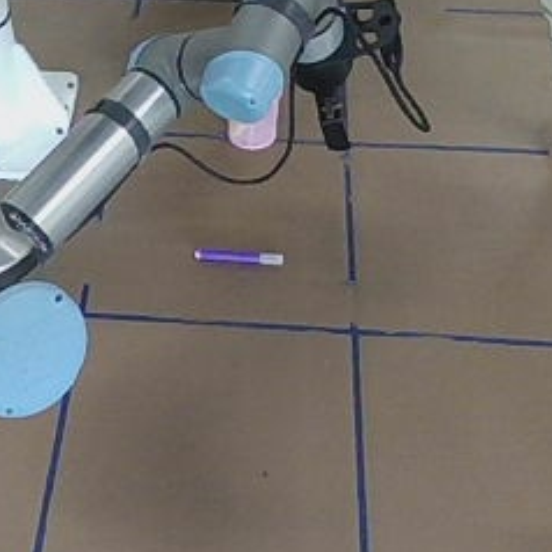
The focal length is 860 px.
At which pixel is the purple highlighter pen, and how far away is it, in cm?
(219, 256), 131.4 cm
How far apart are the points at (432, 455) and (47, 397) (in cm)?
59.9
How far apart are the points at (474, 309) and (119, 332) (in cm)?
52.3
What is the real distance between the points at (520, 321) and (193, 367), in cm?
48.6
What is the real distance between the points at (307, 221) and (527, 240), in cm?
34.5
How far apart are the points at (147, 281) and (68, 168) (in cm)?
42.1
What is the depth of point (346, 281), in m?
1.29
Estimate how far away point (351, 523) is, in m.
1.07
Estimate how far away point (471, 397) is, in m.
1.18
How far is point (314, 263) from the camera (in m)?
1.31
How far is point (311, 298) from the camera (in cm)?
127.2
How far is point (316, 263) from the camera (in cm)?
131.3
